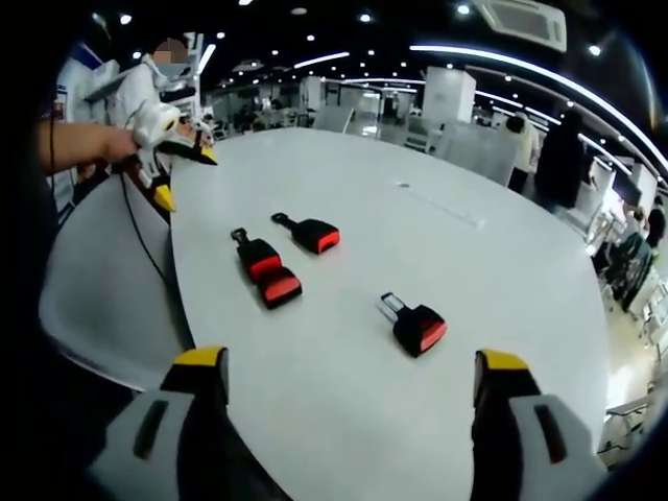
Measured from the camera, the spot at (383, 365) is 0.206m away.
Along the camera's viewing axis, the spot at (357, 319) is 0.251m out.
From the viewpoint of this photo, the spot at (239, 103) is 4.562m away.
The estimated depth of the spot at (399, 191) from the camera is 0.565m.
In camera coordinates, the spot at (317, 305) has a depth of 0.265m.
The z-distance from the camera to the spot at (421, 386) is 0.186m.
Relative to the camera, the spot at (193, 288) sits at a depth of 0.267m.
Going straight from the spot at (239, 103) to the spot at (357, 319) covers 6.691m.
